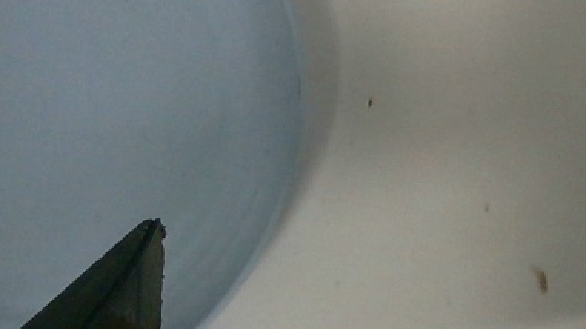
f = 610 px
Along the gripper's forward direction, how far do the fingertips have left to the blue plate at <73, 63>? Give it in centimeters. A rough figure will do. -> 15cm along the approach axis.
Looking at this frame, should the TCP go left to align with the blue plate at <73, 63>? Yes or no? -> Yes
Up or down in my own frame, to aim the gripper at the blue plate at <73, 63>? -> Shift down.
